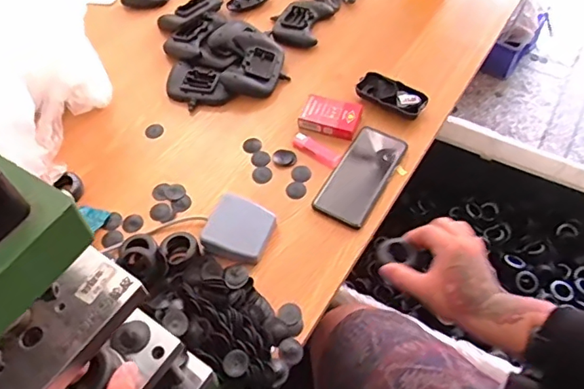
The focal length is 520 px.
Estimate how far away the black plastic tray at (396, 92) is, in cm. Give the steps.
Edges: (358, 81), (423, 110)
Actual span ≈ 11.2 cm
Apparent span = sqrt((423 - 358)^2 + (110 - 81)^2) = 71 px
Depth = focal length * actual span / apparent span = 520 * 11.2 / 71 = 82.0 cm
